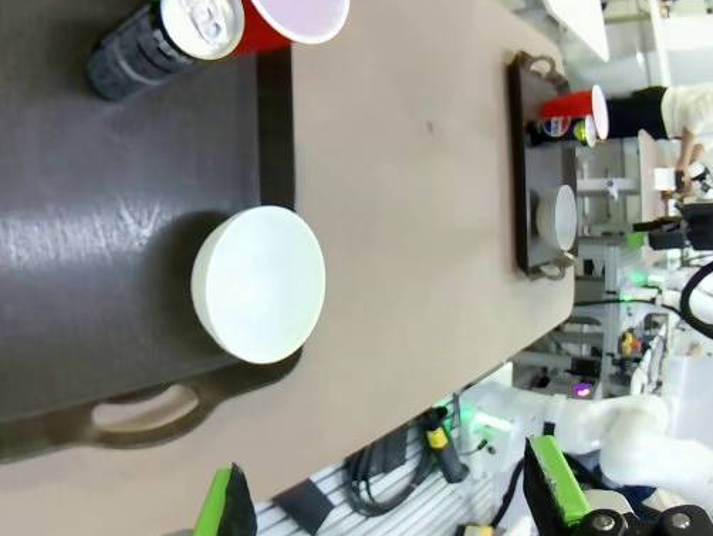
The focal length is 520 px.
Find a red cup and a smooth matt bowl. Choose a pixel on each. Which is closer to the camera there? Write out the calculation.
Red cup: pixel (588, 103), depth ≈ 79.8 cm
Smooth matt bowl: pixel (257, 283), depth ≈ 37.1 cm
Compare the depths: 37.1 < 79.8
Answer: smooth matt bowl
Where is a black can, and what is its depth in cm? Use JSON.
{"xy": [188, 24], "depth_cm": 23.7}
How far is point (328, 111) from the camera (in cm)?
48.1
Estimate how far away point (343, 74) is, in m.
0.49
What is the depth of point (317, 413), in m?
0.49
